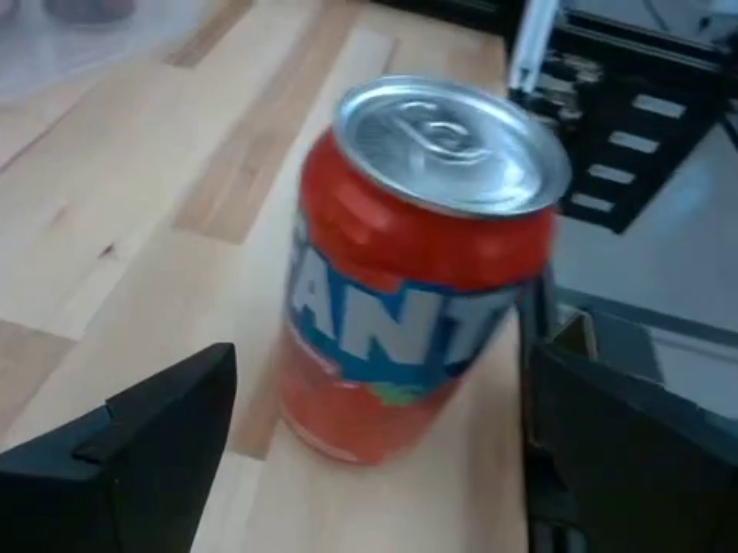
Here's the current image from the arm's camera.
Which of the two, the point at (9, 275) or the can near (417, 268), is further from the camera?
point at (9, 275)
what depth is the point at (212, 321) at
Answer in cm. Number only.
21.3
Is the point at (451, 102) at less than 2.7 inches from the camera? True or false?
False.
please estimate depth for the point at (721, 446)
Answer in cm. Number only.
6.6
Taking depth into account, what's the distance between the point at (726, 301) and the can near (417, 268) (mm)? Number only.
1791
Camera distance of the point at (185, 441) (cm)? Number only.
7.7
